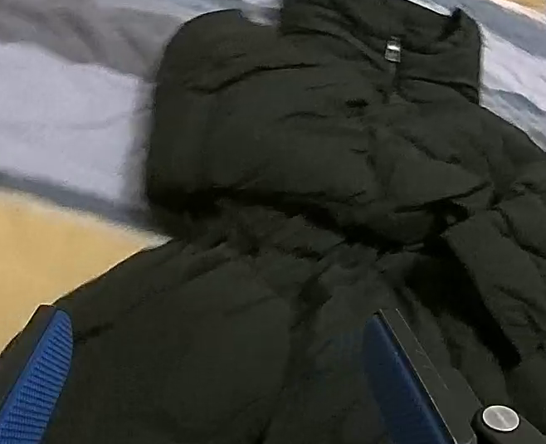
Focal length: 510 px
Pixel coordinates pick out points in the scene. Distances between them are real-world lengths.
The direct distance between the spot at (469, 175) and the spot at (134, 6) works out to 44.1 cm.
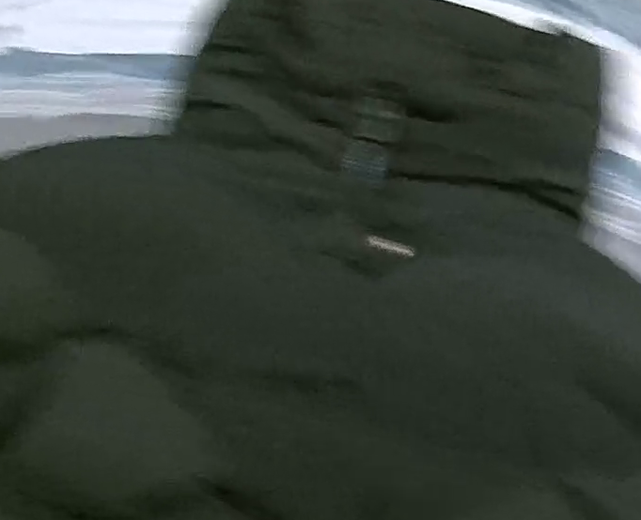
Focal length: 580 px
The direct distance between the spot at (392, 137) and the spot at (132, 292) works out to 16.6 cm.
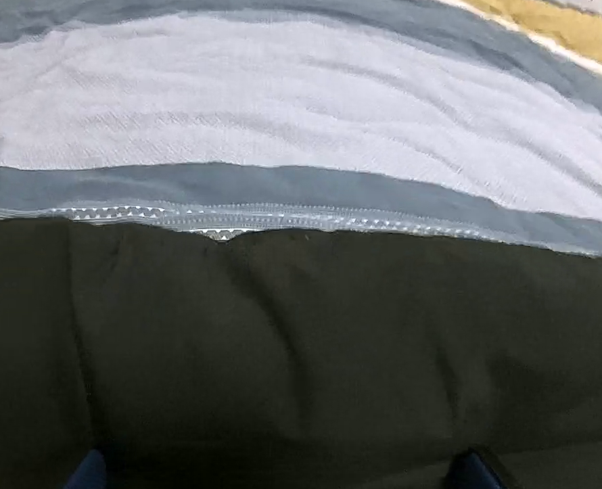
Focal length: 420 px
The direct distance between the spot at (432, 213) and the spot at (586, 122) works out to 42.3 cm.
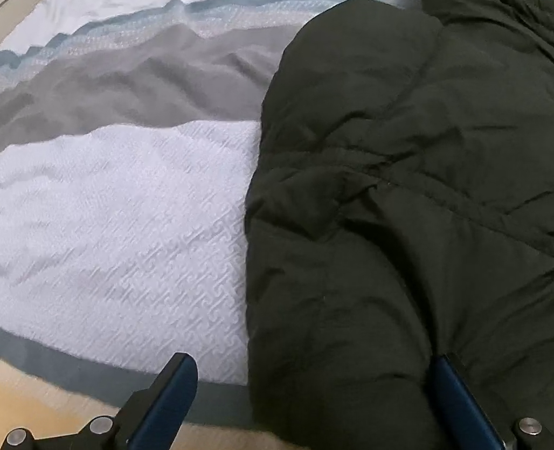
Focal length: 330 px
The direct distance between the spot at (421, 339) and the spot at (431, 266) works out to 2.5 cm.
